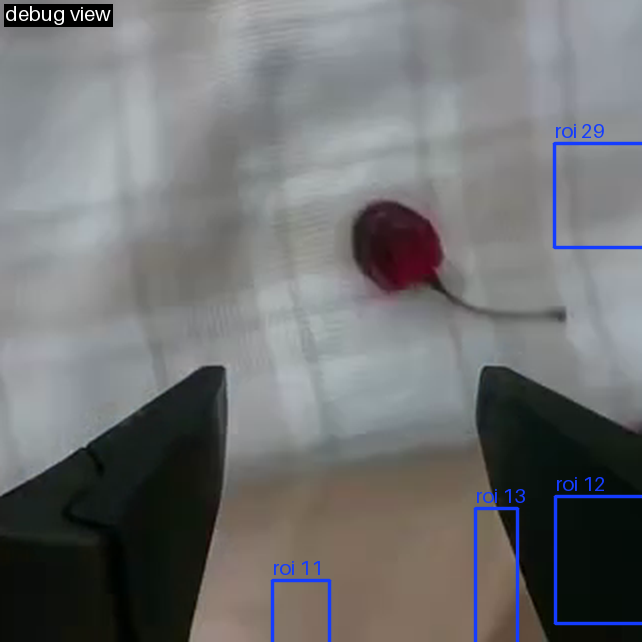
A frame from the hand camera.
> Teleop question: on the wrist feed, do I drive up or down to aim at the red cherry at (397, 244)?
up
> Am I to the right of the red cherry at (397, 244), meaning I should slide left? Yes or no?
no
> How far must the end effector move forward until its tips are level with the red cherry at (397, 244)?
roughly 5.3cm
